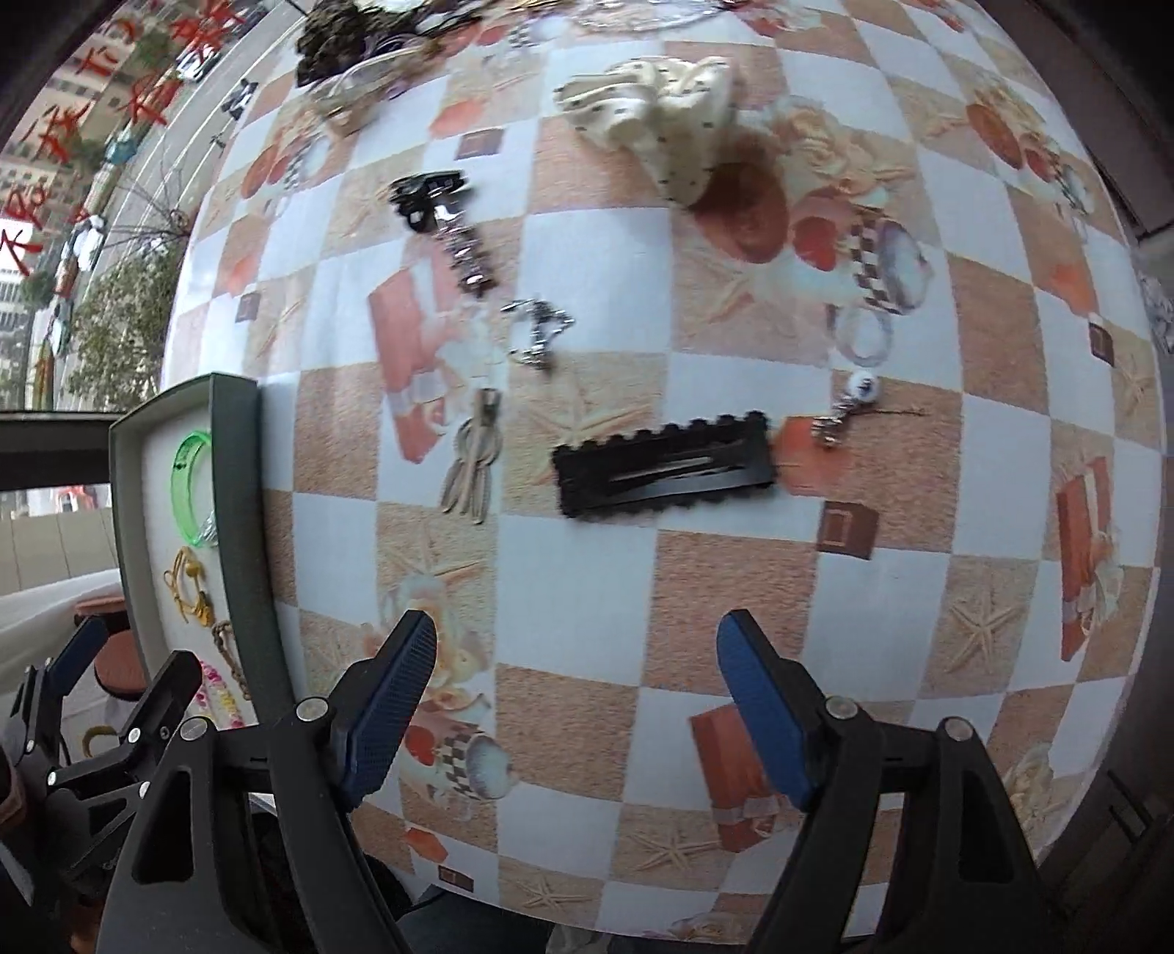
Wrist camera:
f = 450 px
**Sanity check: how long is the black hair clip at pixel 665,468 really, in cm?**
Approximately 7.9 centimetres.

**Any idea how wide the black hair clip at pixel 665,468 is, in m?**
Approximately 0.028 metres.

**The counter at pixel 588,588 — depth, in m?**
Approximately 0.178 metres.

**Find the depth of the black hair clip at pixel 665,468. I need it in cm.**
Approximately 16.3 centimetres.

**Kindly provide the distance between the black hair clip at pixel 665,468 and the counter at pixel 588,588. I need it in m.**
Approximately 0.056 metres.

